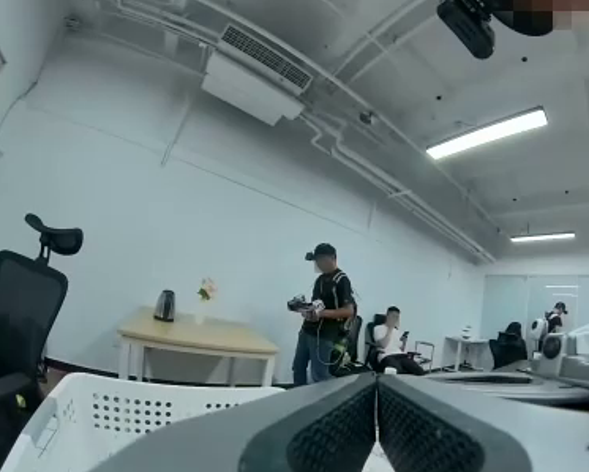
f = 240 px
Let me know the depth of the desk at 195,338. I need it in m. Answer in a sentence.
The desk at 195,338 sits about 1.50 metres away.
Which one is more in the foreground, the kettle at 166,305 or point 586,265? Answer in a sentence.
Pretty sure it's the kettle at 166,305.
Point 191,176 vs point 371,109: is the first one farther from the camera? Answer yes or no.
Yes
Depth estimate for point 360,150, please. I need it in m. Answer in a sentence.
The depth is 3.04 metres.
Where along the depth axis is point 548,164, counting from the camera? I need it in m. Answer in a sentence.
I'd estimate 2.17 metres.
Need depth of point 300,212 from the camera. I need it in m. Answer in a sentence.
It's about 2.99 metres away.
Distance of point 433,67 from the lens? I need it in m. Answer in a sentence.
It's roughly 1.95 metres from the lens.
